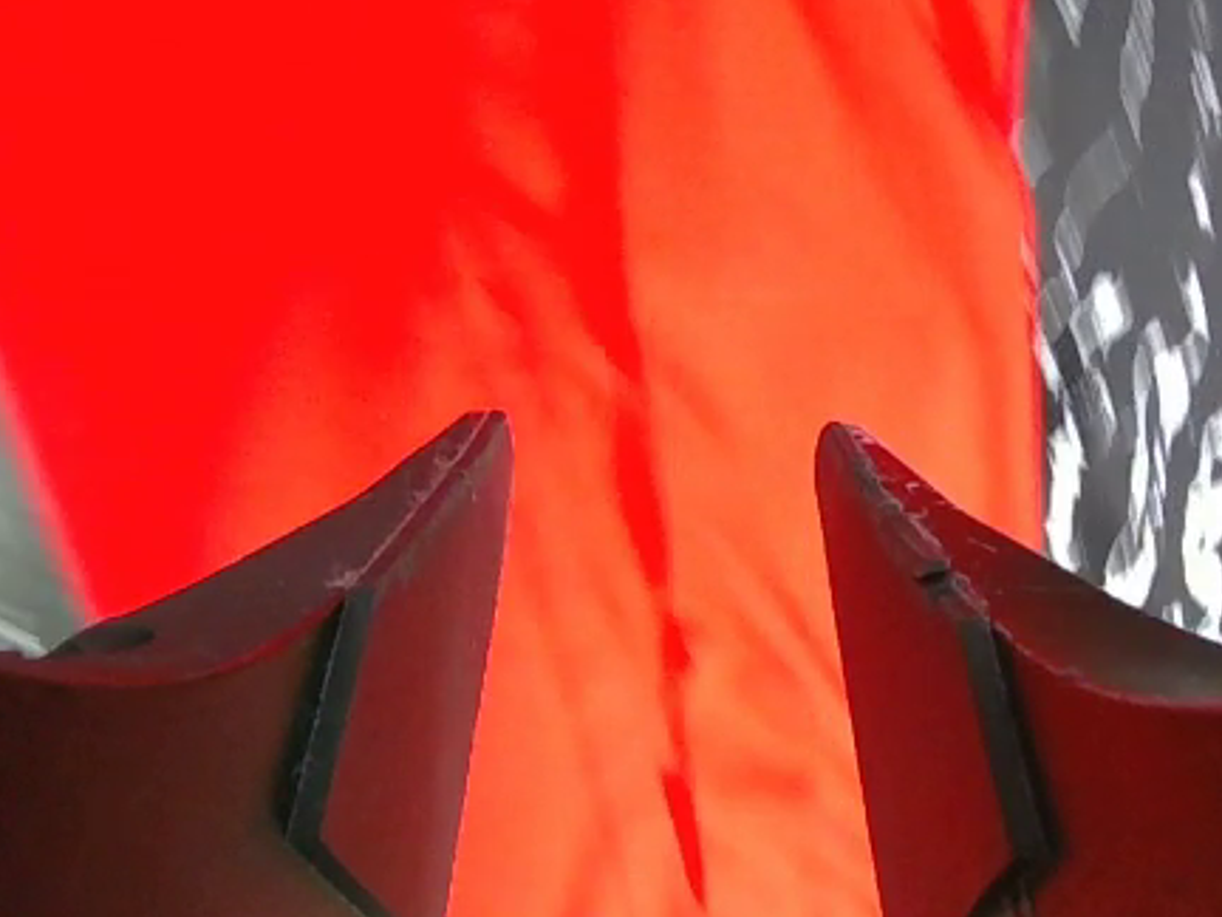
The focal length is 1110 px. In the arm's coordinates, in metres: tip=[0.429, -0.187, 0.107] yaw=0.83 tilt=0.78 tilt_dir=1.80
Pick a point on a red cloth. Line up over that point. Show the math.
Red cloth: at (394, 29)
Spot straight below the gripper: (456, 311)
Gap right in the image ≈ -0.011 m
Gap up in the image ≈ 0.055 m
Image right, in the arm's axes = (cos(yaw), sin(yaw)) = (cos(0.83), sin(0.83)) = (0.675, 0.738)
Image up, in the arm's axes = (-sin(yaw), cos(yaw)) = (-0.738, 0.675)
Move = gap right × image right + gap up × image up = -0.011 × (0.675, 0.738) + 0.055 × (-0.738, 0.675) = (-0.048, 0.029) m
Target = tip + move = (0.429, -0.187) + (-0.048, 0.029) = (0.381, -0.158) m
Distance to move = √((-0.048)² + 0.029²) = 0.056 m
Lined up before moving (within 0.02 m)? 0.056 ≥ 0.02, so no
